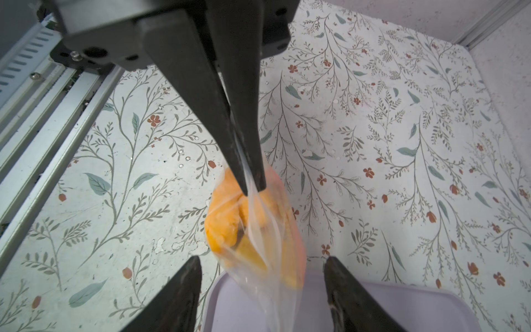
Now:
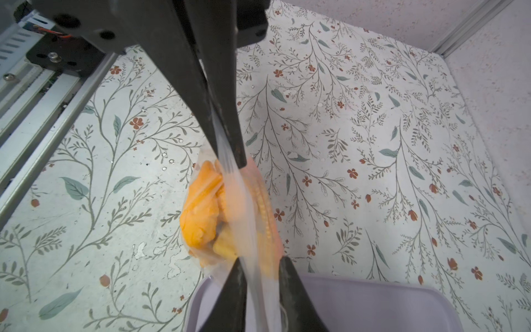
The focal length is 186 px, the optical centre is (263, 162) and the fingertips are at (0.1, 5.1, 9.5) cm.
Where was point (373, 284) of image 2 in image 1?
[389, 286]
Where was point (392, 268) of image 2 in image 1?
[408, 270]
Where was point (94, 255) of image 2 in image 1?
[117, 249]
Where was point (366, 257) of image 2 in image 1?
[382, 259]
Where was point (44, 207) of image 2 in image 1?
[70, 202]
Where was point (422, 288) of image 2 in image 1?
[440, 292]
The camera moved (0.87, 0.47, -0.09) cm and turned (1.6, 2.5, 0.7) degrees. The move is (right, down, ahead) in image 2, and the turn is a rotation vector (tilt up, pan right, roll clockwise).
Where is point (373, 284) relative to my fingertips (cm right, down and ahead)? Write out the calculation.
In image 1: (389, 286)
Lens distortion: small
Corrected for the turn = (389, 286) rotated by (-1.6, -2.5, -0.7) degrees = (381, 288)
Disparity in x = 381 - 373 = 8 px, too small to triangulate
Estimated depth: about 22.4 cm
Right of the camera: about 13.3 cm
Down from the camera: about 13.7 cm
From the fingertips = (right, down, depth) - fingertips = (13.3, 13.7, 22.4) - (0.1, 5.1, 9.5) = (13.2, 8.6, 12.9) cm
Would the fingertips close on that exact spot? no
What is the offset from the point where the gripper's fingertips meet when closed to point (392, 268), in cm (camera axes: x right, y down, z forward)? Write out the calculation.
In image 1: (408, 270)
Lens distortion: small
Corrected for the turn = (408, 270) rotated by (-1.6, -2.5, -0.7) degrees = (399, 272)
Disparity in x = 399 - 392 = 7 px, too small to triangulate
Estimated depth: about 24.0 cm
Right of the camera: about 16.7 cm
Down from the camera: about 12.8 cm
From the fingertips = (right, down, depth) - fingertips = (16.7, 12.8, 24.0) - (0.1, 5.1, 9.5) = (16.6, 7.7, 14.5) cm
Would the fingertips close on that exact spot? no
